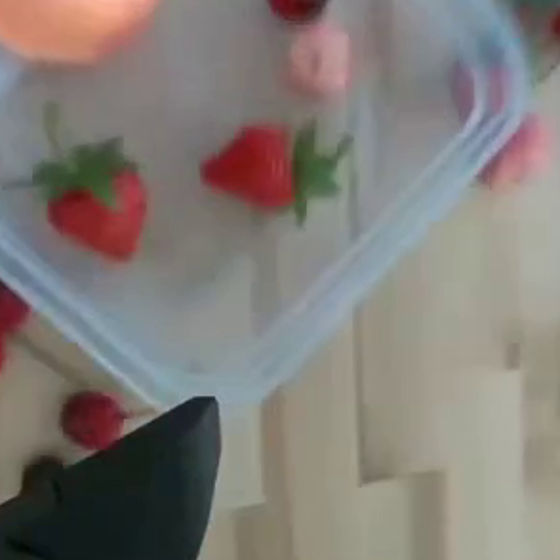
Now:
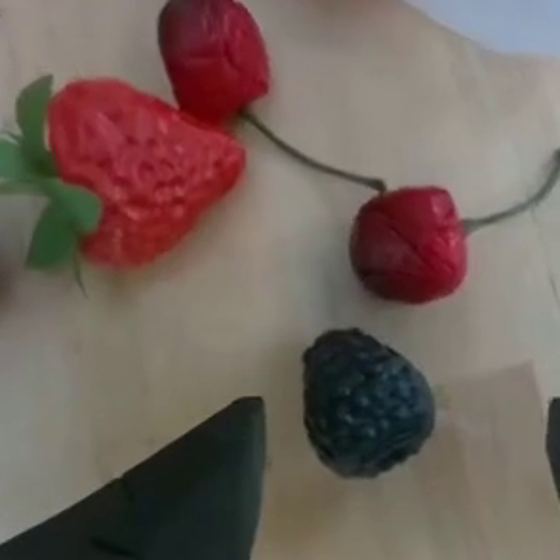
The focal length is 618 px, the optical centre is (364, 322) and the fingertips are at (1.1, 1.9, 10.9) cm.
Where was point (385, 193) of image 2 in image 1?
[84, 391]
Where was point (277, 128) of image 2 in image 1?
[32, 336]
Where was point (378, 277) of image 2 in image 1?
[71, 435]
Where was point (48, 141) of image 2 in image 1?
out of view
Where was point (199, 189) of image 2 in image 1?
out of view
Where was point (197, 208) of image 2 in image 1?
out of view
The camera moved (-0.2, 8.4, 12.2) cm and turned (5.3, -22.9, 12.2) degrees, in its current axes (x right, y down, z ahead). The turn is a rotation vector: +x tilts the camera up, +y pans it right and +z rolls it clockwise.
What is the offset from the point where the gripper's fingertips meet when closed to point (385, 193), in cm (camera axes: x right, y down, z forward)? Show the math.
Same point in image 1: (84, 391)
Lens distortion: small
Corrected for the turn = (84, 391) rotated by (-5.3, 22.9, -12.2) degrees = (369, 470)
Parallax in y = 470 - 193 = 277 px
Pixels from centre = 470 - 322 = 148 px
Depth = (focal length * move down - pixels from centre * move ahead) / parallax = (618 * 8.4 - 148 * 12.2) / 277 = (5191.2 - 1805.6) / 277 = 3385.6 / 277 = 12.2 cm
Right of the camera = (x - centre x) * depth / focal length = (385 - 364) * 12.2 / 618 = 0.4 cm
Down from the camera = (y - centre y) * depth / focal length = (193 - 322) * 12.2 / 618 = -2.5 cm
From the fingertips = (right, down, depth) - fingertips = (0.4, -2.5, 12.2) - (1.1, 1.9, 10.9) = (-0.7, -4.4, 1.3) cm
If I closed now, would that point be between the fingertips? no
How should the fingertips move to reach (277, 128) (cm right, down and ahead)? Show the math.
Same point in image 1: (32, 336)
Lens distortion: small
Corrected for the turn = (32, 336) rotated by (-5.3, 22.9, -12.2) degrees = (318, 427)
Parallax in y = 427 - 128 = 299 px
Pixels from centre = 427 - 322 = 105 px
Depth = (focal length * move down - pixels from centre * move ahead) / parallax = (618 * 8.4 - 105 * 12.2) / 299 = (5191.2 - 1281) / 299 = 3910.2 / 299 = 13.1 cm
Right of the camera = (x - centre x) * depth / focal length = (277 - 364) * 13.1 / 618 = -1.8 cm
Down from the camera = (y - centre y) * depth / focal length = (128 - 322) * 13.1 / 618 = -4.1 cm
From the fingertips = (right, down, depth) - fingertips = (-1.8, -4.1, 13.1) - (1.1, 1.9, 10.9) = (-2.9, -6.0, 2.2) cm
If I closed now, would that point be between the fingertips? no
